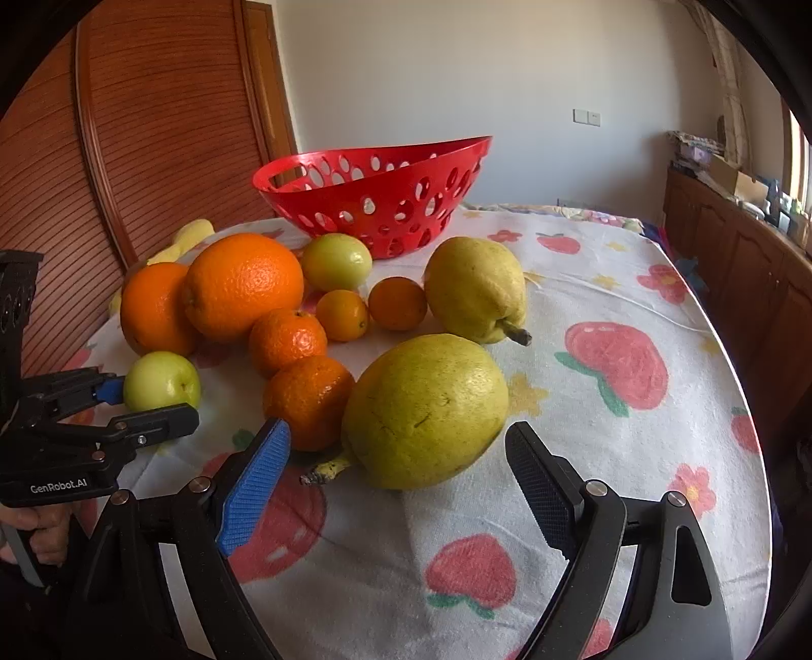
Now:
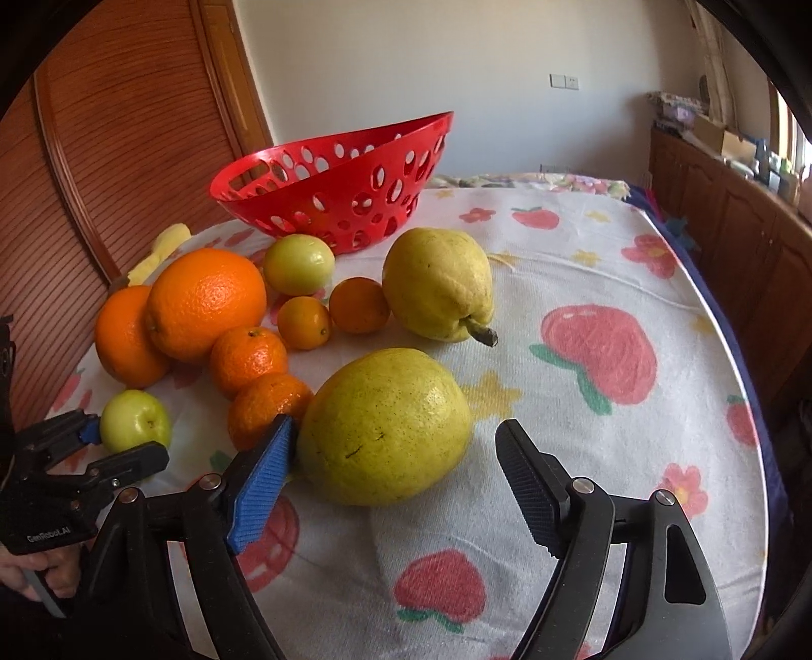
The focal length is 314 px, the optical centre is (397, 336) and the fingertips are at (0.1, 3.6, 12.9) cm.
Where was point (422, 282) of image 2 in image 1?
[465, 282]
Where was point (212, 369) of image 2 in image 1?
[252, 346]
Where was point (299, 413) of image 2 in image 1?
[342, 398]
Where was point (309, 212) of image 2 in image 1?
[353, 213]
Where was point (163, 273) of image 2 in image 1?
[204, 252]
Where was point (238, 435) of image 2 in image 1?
[272, 413]
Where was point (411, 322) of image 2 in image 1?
[451, 320]
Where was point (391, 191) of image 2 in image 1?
[428, 204]
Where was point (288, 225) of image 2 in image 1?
[330, 223]
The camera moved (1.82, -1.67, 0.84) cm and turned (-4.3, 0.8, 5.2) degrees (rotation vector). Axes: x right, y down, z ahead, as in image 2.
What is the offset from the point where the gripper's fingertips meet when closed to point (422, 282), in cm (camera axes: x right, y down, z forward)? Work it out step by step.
Match in image 1: (465, 282)
Lens distortion: small
Corrected for the turn = (465, 282) rotated by (4.3, -0.8, -5.2) degrees = (455, 252)
Disparity in x = 455 - 422 = 33 px
Pixels from centre = 455 - 397 = 58 px
Depth = (focal length · move right - pixels from centre · move ahead) / disparity = (314 · 1.82 - 58 · 0.84) / 33 = (571.48 - 48.72) / 33 = 522.76 / 33 = 15.8 cm
Right of the camera = (x - centre x) · depth / focal length = (422 - 397) · 15.8 / 314 = 1.3 cm
Down from the camera = (y - centre y) · depth / focal length = (282 - 336) · 15.8 / 314 = -2.7 cm
Offset = (right, down, depth) - fingertips = (1.3, -2.7, 15.8) - (0.1, 3.6, 12.9) = (1.2, -6.3, 2.9) cm
Between the fingers? no
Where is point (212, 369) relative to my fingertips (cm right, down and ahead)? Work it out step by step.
Match in image 1: (252, 346)
Lens distortion: too large to triangulate
Depth ≈ 15.0 cm
Right of the camera ≈ -10.1 cm
Down from the camera ≈ 1.9 cm
Offset = (right, down, depth) - fingertips = (-10.1, 1.9, 15.0) - (0.1, 3.6, 12.9) = (-10.2, -1.7, 2.1) cm
Between the fingers? no
